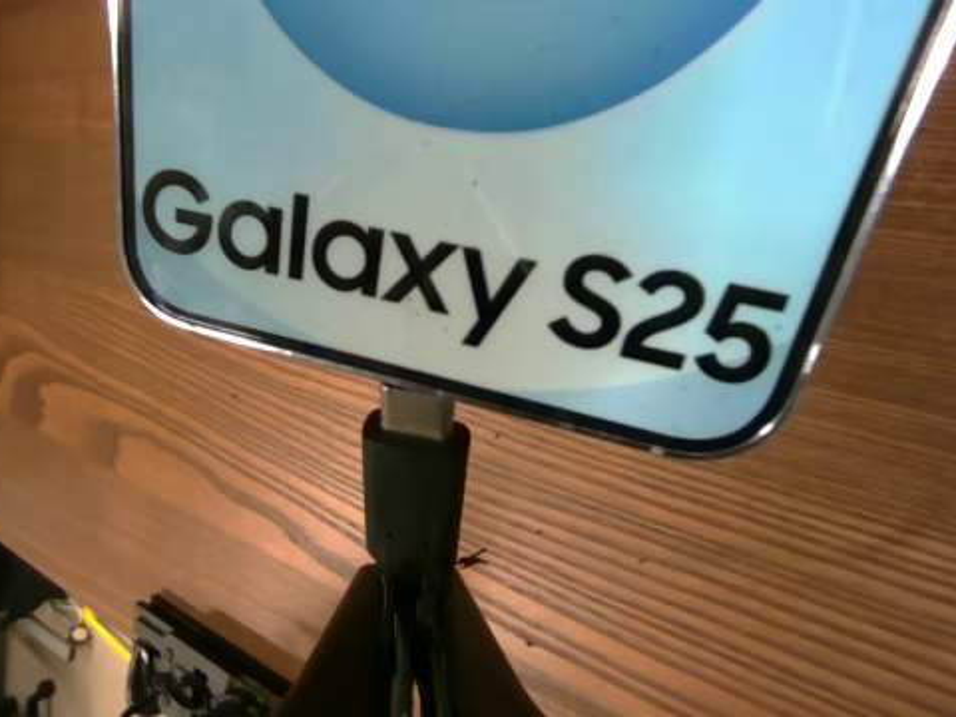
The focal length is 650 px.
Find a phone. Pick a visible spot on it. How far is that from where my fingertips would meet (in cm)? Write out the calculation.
Where the fingertips would meet: pixel (408, 594), depth ≈ 9.5 cm
Phone: pixel (520, 202), depth ≈ 5.7 cm
Ahead = object depth − fingertip depth = 5.7 − 9.5 = -3.8 cm
Right of the fingertips ≈ 1.0 cm
Down from the fingertips ≈ -4.9 cm
Total distance = √(ahead² + right² + down²) = √((-3.8)² + 1.0² + (-4.9)²) = 6.3 cm
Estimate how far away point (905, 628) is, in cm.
24.7
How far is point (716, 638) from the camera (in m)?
0.285
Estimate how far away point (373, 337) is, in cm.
6.6
